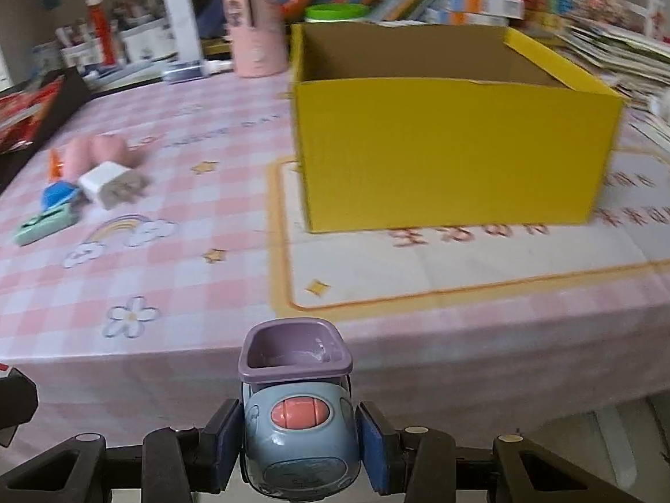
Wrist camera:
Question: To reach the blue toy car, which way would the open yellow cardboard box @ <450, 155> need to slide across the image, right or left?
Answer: left

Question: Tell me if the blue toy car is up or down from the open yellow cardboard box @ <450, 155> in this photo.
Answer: down

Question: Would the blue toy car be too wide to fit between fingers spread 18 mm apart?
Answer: yes

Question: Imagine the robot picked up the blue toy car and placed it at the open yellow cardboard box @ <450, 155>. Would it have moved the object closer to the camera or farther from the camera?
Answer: farther

